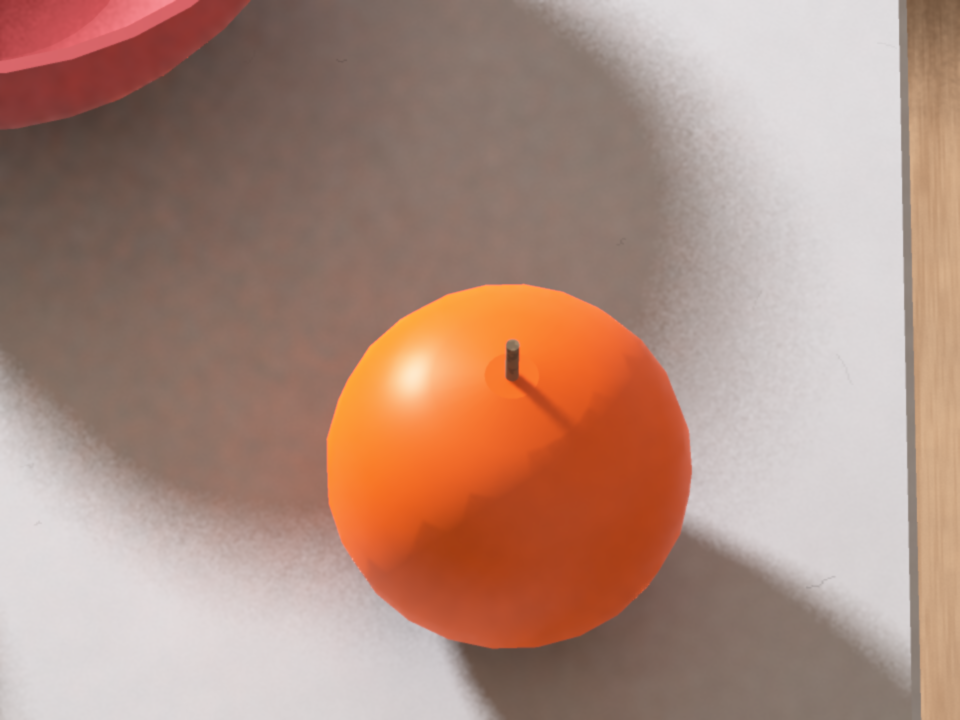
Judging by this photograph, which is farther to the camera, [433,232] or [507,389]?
[433,232]

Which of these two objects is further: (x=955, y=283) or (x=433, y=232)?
(x=955, y=283)

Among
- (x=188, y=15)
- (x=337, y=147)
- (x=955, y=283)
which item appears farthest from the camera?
(x=955, y=283)

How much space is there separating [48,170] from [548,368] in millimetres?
148

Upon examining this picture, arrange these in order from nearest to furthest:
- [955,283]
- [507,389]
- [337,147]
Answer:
[507,389], [337,147], [955,283]

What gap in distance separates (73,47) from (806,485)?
0.545 feet

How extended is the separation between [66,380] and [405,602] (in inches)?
3.94

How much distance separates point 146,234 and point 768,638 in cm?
15.5

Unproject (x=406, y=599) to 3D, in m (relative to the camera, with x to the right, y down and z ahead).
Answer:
(-0.013, 0.044, 0.669)

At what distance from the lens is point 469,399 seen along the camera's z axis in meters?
0.656

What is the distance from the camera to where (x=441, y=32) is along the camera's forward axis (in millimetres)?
780

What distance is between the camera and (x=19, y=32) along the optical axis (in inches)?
30.45

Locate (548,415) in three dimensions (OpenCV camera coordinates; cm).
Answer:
(1.2, 1.0, 65.5)

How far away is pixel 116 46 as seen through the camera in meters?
0.707

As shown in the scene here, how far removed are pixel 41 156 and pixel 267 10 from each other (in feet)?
0.196

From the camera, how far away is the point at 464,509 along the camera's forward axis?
0.653 metres

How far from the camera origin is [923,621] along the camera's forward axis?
172.3 cm

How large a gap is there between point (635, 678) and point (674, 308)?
85 mm

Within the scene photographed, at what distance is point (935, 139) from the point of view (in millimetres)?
1876

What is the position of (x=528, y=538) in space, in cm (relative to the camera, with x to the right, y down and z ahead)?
(0.9, 3.2, 65.3)

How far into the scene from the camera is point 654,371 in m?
0.673

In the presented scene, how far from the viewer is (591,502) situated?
0.655 metres

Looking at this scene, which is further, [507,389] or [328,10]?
[328,10]
